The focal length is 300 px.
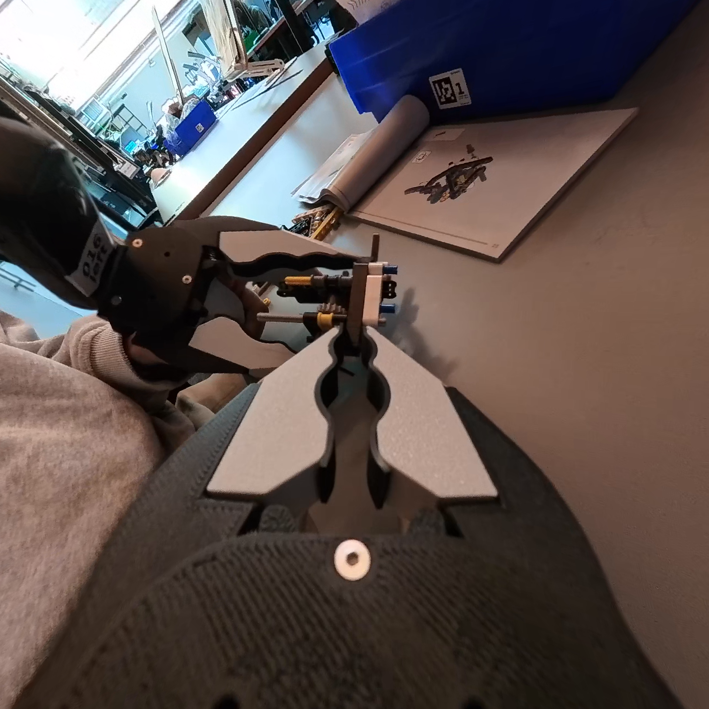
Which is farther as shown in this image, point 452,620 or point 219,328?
point 219,328

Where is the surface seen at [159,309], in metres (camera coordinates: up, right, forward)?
(0.027, -0.118, 0.181)

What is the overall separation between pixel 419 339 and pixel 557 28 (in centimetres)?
21.5

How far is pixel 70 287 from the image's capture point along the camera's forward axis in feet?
0.52

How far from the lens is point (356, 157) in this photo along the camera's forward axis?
30.3 cm

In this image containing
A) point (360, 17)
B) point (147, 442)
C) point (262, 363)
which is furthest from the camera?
point (360, 17)

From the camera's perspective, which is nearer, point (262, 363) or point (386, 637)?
point (386, 637)

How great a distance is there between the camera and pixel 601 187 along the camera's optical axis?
6.85 inches

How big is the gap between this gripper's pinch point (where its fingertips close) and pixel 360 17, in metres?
0.34

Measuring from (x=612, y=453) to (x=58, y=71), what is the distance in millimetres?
6709

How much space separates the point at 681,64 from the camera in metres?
0.19

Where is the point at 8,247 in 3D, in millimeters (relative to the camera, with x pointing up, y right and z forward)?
(44, -143, 123)

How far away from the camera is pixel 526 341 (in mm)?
153

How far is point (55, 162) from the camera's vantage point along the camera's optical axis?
119mm

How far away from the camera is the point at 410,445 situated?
0.07m

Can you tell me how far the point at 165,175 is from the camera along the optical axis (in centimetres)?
149.4

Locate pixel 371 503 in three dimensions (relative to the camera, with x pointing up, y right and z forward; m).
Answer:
(-0.078, 0.009, 0.155)

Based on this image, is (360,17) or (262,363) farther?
(360,17)

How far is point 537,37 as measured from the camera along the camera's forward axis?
19.9cm

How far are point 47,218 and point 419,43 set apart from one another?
0.31m

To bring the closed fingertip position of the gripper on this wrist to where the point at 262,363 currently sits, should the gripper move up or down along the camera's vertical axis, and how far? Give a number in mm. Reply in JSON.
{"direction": "down", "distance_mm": 20}

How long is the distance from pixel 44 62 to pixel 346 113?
243.99 inches

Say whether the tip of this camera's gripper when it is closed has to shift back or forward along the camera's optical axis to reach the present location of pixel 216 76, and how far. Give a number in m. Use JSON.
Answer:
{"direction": "forward", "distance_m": 3.981}

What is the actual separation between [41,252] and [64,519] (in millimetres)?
151

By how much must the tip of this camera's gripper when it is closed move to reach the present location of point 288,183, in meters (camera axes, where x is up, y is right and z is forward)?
(0.270, -0.110, 0.343)

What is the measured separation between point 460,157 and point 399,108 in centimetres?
10.0

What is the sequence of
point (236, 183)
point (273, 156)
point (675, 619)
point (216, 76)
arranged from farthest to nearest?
point (216, 76)
point (236, 183)
point (273, 156)
point (675, 619)
